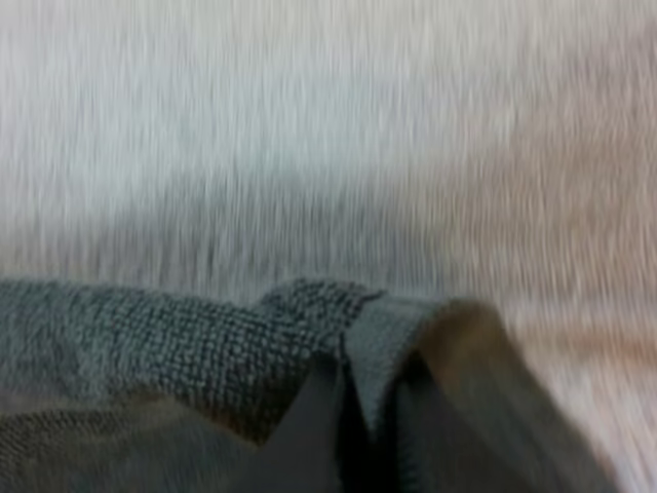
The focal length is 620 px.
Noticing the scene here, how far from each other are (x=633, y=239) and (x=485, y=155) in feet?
0.175

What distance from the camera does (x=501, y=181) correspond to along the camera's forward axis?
0.206 meters

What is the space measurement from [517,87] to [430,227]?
0.054 m

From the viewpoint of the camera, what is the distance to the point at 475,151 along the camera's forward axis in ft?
0.683

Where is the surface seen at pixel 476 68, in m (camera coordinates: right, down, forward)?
(0.047, -0.063, 0.211)

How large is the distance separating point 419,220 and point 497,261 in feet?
0.094

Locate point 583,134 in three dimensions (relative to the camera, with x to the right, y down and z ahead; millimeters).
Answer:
(80, -39, 203)

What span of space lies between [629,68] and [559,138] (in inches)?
1.22

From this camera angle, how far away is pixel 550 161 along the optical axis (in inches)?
8.04

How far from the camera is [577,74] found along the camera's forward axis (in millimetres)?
205

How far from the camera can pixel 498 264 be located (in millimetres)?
204

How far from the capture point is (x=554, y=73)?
0.677 ft

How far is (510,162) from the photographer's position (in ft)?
0.676

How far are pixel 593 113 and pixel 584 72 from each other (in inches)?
0.55

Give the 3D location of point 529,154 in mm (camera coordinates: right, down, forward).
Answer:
(63, -33, 205)

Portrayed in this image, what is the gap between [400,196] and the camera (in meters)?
0.212

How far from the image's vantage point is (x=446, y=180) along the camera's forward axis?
0.209 meters

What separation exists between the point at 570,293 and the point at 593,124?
0.055 metres
